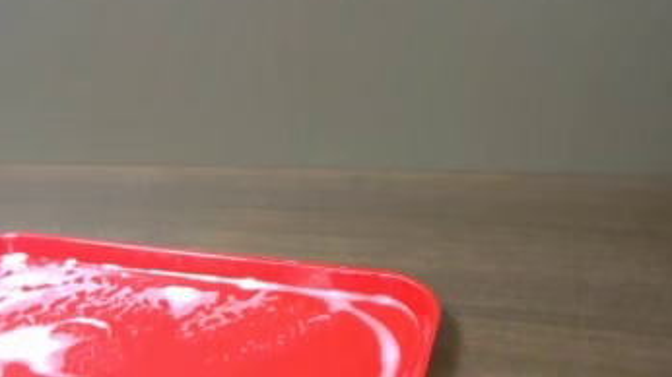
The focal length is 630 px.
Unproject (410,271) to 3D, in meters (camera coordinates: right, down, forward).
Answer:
(0.055, 0.061, 0.466)

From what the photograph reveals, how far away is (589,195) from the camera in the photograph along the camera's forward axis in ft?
1.82

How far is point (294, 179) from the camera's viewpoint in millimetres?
636

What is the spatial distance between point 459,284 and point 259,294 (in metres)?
0.14

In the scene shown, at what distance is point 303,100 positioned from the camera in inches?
24.98

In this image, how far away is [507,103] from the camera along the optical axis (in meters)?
0.59

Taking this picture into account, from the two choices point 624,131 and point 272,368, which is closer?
point 272,368

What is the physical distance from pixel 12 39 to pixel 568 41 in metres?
0.57

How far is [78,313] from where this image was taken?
44.3cm

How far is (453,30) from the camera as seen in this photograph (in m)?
0.57

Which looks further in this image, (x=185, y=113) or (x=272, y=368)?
(x=185, y=113)

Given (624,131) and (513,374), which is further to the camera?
(624,131)

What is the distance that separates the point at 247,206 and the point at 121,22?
0.780 feet

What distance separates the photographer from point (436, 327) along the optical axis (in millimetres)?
382

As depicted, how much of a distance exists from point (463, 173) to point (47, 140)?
1.551 ft

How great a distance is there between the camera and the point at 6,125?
73.0cm

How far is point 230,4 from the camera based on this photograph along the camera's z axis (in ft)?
2.00

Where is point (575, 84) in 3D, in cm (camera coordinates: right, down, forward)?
(21.6, -9.4, 56.9)

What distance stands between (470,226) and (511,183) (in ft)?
0.30

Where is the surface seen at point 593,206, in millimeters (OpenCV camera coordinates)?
(219, 16, 535)

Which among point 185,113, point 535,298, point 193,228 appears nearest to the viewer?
point 535,298

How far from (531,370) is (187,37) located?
45.7cm

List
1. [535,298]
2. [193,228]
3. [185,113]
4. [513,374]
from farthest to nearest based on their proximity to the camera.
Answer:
1. [185,113]
2. [193,228]
3. [535,298]
4. [513,374]
